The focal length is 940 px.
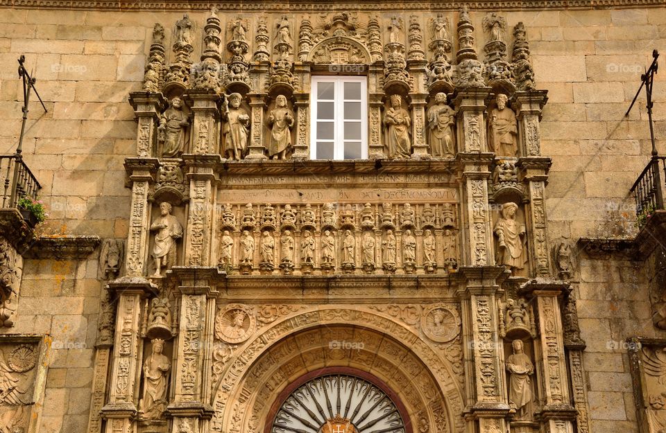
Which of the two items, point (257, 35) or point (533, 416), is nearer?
point (533, 416)

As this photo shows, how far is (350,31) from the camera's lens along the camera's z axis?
16750mm

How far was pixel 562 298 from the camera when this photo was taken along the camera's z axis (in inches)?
575

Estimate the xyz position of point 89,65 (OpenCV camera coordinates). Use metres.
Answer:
(-4.30, -2.67, 16.53)

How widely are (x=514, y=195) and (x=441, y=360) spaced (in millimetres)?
3026

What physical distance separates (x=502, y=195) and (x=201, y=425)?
599 cm

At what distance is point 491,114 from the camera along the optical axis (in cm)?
1596

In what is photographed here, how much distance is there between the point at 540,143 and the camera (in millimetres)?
15719

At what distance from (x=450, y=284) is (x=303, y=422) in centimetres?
314

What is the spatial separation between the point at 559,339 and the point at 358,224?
11.9ft

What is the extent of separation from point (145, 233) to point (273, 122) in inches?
113

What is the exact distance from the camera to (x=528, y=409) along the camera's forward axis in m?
14.0

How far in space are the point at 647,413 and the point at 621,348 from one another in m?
1.06

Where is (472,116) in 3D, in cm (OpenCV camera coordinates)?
(233, -168, 1570)

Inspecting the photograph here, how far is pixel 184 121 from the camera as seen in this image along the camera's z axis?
1593cm

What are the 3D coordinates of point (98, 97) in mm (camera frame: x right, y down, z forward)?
(-4079, -2079, 16297)

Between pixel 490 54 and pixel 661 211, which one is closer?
pixel 661 211

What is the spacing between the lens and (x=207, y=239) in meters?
14.9

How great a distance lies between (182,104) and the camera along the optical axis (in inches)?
634

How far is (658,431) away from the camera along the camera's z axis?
538 inches
